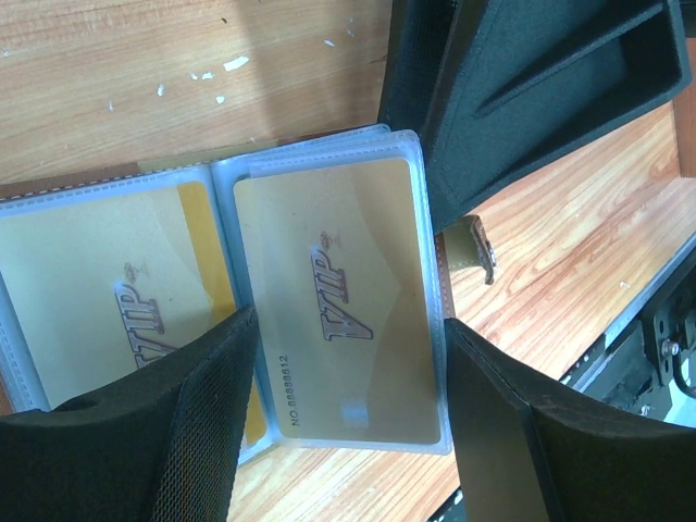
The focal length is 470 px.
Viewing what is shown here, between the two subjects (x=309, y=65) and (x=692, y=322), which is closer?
(x=309, y=65)

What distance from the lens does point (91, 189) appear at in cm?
12.1

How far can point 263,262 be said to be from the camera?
5.65 inches

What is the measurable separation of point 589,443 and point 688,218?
1.372ft

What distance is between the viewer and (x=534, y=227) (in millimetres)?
253

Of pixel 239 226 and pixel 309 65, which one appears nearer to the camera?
pixel 239 226

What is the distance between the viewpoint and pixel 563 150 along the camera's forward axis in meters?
0.13

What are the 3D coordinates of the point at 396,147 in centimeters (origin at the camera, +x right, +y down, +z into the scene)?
(1.3, -3.0, 12.3)

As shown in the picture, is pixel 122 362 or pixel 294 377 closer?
pixel 122 362

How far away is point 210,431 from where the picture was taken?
92mm

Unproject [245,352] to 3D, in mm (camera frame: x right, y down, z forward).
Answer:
(-27, 24, 124)

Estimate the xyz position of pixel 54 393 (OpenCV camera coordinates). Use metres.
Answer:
(-0.073, 0.033, 0.116)

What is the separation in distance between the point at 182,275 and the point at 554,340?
0.22 m

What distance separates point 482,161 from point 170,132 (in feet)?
0.30

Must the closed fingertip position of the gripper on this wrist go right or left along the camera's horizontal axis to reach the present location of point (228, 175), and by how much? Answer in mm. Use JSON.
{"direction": "left", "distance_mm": 38}

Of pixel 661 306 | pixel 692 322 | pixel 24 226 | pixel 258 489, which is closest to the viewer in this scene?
pixel 24 226

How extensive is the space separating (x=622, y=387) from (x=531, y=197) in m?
0.18

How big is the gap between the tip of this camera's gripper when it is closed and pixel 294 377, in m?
0.03

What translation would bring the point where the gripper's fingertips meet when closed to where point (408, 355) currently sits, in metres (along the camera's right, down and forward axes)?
(0.016, 0.007, -0.013)

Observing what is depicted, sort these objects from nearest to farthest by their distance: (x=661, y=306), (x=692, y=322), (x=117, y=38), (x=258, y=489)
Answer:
(x=117, y=38)
(x=258, y=489)
(x=661, y=306)
(x=692, y=322)

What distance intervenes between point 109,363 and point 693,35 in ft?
0.58

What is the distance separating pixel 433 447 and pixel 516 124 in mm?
97

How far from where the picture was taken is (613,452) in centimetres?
4.8

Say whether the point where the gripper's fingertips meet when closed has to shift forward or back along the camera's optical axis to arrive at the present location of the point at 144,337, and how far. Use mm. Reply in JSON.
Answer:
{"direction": "back", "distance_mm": 21}

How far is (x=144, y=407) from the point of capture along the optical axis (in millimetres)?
74

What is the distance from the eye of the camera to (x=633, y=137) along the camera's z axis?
312 mm

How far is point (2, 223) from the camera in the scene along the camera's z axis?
107 millimetres
